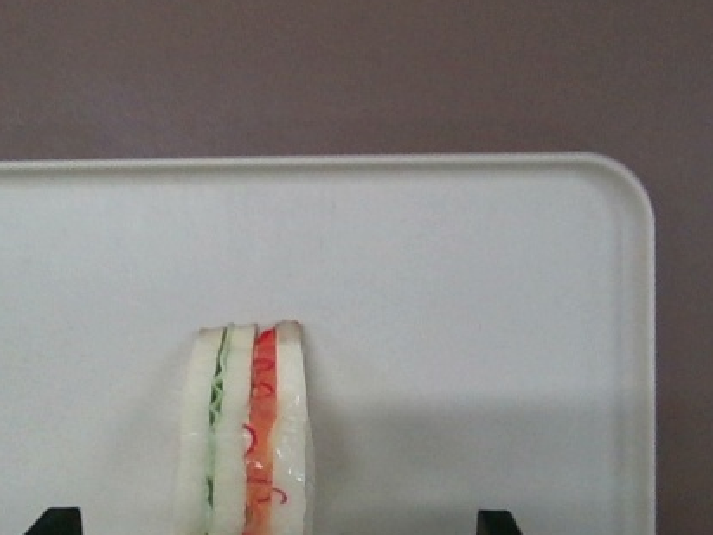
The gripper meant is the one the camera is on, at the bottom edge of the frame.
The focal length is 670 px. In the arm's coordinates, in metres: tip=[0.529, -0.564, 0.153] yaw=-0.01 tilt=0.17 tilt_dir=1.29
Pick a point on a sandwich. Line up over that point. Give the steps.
Sandwich: pixel (244, 502)
Where the gripper would land: (291, 437)
Error right in the picture ≈ -0.018 m
Error up in the picture ≈ -0.020 m
Picture right, in the arm's axes = (cos(yaw), sin(yaw)) = (cos(-0.01), sin(-0.01)) = (1.000, -0.010)
Picture up, in the arm's axes = (-sin(yaw), cos(yaw)) = (0.010, 1.000)
Move = error right · picture right + error up · picture up = -0.018 · (1.000, -0.010) + (-0.020) · (0.010, 1.000) = (-0.018, -0.020) m
Target = tip + move = (0.529, -0.564) + (-0.018, -0.020) = (0.511, -0.584) m
Distance to move = √((-0.018)² + (-0.020)²) = 0.027 m
Lined up already (within 0.02 m)? 0.027 ≥ 0.02, so no
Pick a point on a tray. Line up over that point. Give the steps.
Tray: pixel (469, 314)
Where the gripper would land: (291, 437)
Error right in the picture ≈ 0.082 m
Error up in the picture ≈ 0.048 m
Picture right, in the arm's axes = (cos(yaw), sin(yaw)) = (cos(-0.01), sin(-0.01)) = (1.000, -0.010)
Picture up, in the arm's axes = (-sin(yaw), cos(yaw)) = (0.010, 1.000)
Move = error right · picture right + error up · picture up = 0.082 · (1.000, -0.010) + 0.048 · (0.010, 1.000) = (0.082, 0.047) m
Target = tip + move = (0.529, -0.564) + (0.082, 0.047) = (0.611, -0.517) m
Distance to move = √(0.082² + 0.047²) = 0.095 m
Lined up already (within 0.02 m)? 0.095 ≥ 0.02, so no
